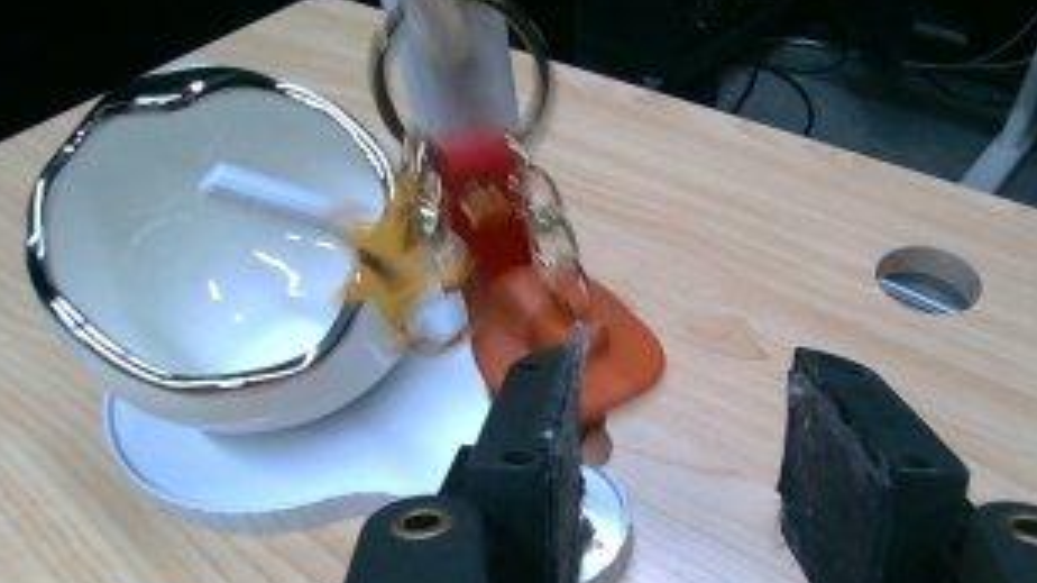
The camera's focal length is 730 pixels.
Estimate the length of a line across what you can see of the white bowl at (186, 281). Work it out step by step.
Actual size ≈ 12.5 cm
Edge pixels: (203, 68), (216, 428)
Size in pixels = √((216 − 203)² + (428 − 68)²) = 360 px
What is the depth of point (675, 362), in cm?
33.0
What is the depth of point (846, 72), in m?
1.75
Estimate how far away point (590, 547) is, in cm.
25.7
